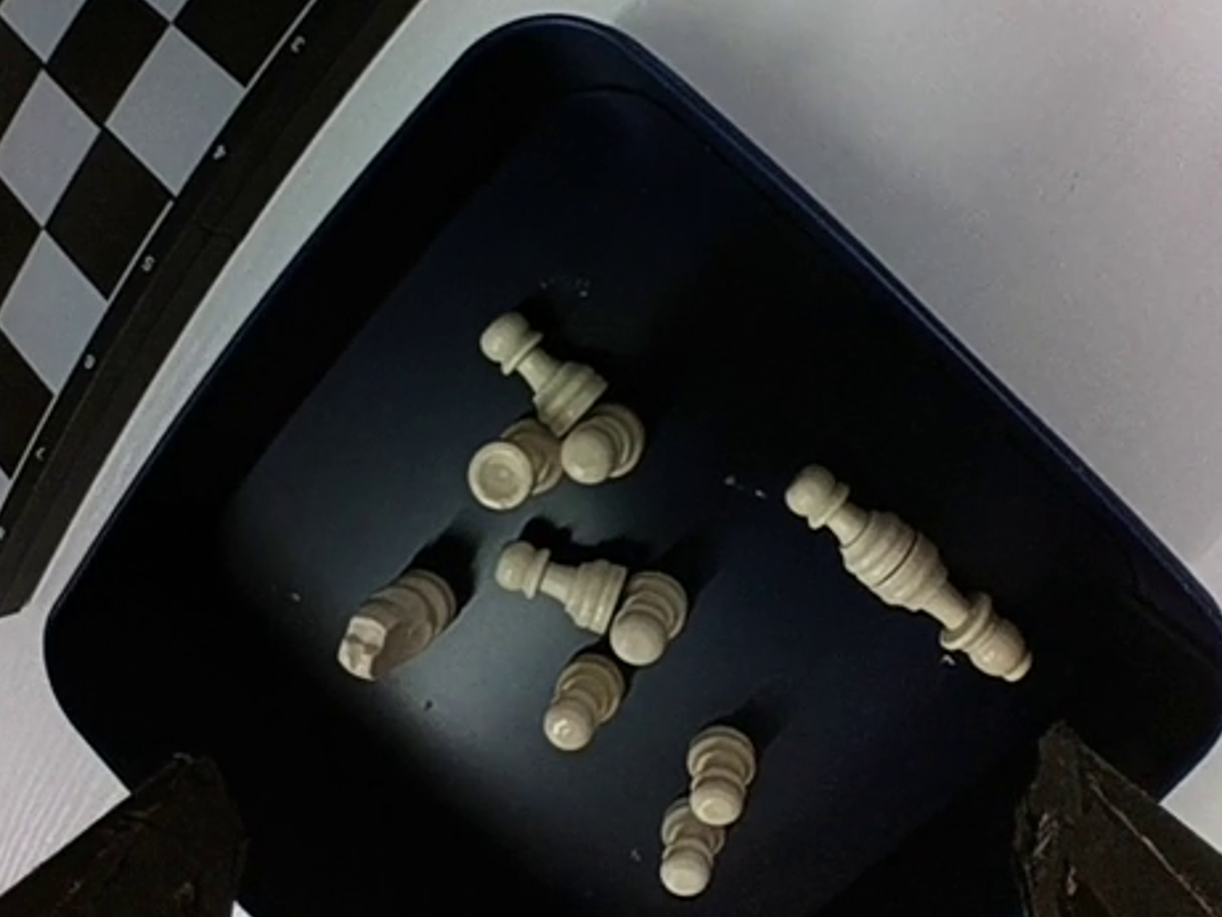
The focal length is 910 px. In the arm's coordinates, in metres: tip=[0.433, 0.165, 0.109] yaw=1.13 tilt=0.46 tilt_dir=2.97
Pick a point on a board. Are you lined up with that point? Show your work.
Board: pixel (78, 46)
Going straight down, the gripper lands at: (686, 586)
Error right in the image ≈ -0.157 m
Error up in the image ≈ 0.137 m
Image right, in the arm's axes = (cos(yaw), sin(yaw)) = (cos(1.13), sin(1.13)) = (0.427, 0.904)
Image up, in the arm's axes = (-sin(yaw), cos(yaw)) = (-0.904, 0.427)
Move = error right × image right + error up × image up = -0.157 × (0.427, 0.904) + 0.137 × (-0.904, 0.427) = (-0.191, -0.083) m
Target = tip + move = (0.433, 0.165) + (-0.191, -0.083) = (0.242, 0.082) m
Distance to move = √((-0.191)² + (-0.083)²) = 0.208 m
Lined up (within 0.02 m)? 0.208 ≥ 0.02, so no
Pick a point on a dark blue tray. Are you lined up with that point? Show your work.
Dark blue tray: pixel (560, 184)
Going straight down, the gripper lands at: (686, 586)
Error right in the image ≈ -0.027 m
Error up in the image ≈ 0.090 m
Image right, in the arm's axes = (cos(yaw), sin(yaw)) = (cos(1.13), sin(1.13)) = (0.427, 0.904)
Image up, in the arm's axes = (-sin(yaw), cos(yaw)) = (-0.904, 0.427)
Move = error right × image right + error up × image up = -0.027 × (0.427, 0.904) + 0.090 × (-0.904, 0.427) = (-0.093, 0.014) m
Target = tip + move = (0.433, 0.165) + (-0.093, 0.014) = (0.340, 0.179) m
Distance to move = √((-0.093)² + 0.014²) = 0.094 m
Lined up (within 0.02 m)? 0.094 ≥ 0.02, so no
